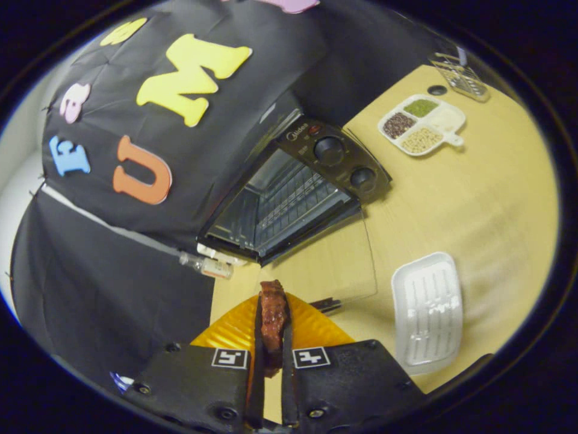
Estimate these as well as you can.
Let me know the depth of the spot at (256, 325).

Depth: 9 cm.

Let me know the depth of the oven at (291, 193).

Depth: 44 cm.

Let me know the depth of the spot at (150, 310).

Depth: 62 cm.

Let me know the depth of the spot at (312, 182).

Depth: 40 cm.

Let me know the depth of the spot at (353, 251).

Depth: 30 cm.

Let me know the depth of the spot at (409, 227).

Depth: 23 cm.

